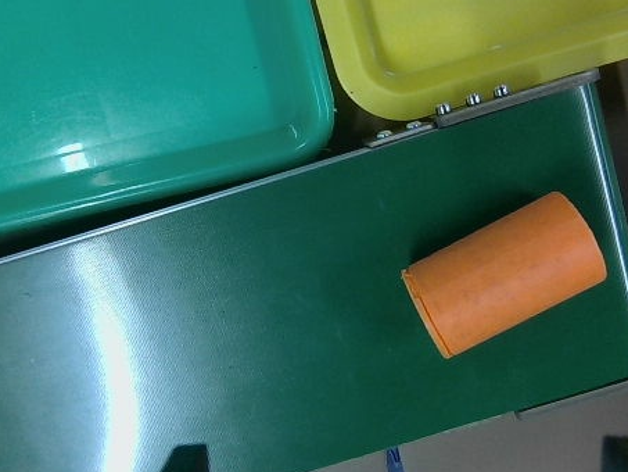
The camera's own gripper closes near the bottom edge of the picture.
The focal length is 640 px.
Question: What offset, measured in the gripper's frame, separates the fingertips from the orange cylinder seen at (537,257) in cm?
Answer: right 7.0 / up 2.7 / forward 13.3

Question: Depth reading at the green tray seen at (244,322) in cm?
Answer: 31.6

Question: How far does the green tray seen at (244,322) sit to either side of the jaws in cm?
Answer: left 6.6

